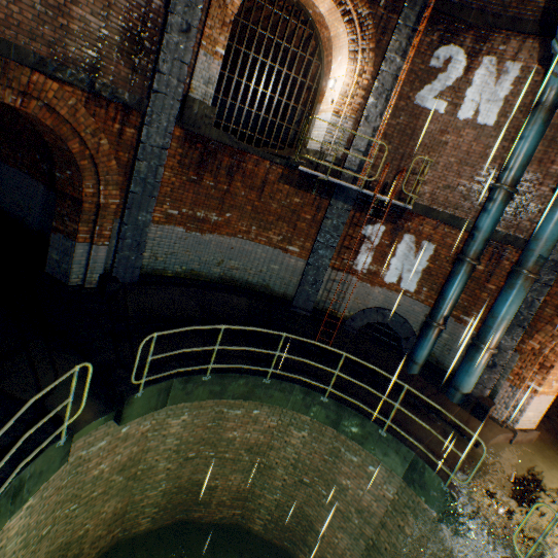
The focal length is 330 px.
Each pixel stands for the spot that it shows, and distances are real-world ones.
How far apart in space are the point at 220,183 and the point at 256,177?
3.47 feet

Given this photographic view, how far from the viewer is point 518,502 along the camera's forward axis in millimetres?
7028

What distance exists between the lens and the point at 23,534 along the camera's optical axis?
5.44m

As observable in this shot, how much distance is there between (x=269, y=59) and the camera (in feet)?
34.5

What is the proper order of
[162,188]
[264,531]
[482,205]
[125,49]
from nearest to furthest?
[125,49] < [162,188] < [482,205] < [264,531]

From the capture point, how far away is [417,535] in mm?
7215

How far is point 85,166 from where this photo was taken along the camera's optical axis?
693 centimetres

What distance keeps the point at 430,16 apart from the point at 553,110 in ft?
12.9

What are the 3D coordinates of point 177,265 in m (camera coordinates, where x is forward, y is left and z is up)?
(9.48, 2.91, 0.43)

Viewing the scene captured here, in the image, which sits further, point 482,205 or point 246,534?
point 246,534

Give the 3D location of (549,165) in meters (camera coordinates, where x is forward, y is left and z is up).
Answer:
(8.05, -6.78, 2.87)

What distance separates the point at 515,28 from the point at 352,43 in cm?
403

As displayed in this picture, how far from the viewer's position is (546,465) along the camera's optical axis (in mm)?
8408

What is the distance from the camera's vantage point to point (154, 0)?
6411 millimetres

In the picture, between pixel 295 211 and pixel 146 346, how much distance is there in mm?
5575

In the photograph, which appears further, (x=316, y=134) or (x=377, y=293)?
(x=377, y=293)

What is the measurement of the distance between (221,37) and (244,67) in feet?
32.9

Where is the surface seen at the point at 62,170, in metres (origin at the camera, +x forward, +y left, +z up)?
(7.22, 4.78, 2.42)

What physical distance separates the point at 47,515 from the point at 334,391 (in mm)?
5758

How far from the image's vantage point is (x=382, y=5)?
830 cm

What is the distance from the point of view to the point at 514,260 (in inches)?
339

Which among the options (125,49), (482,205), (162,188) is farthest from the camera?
(482,205)

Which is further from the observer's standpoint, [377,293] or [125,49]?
[377,293]
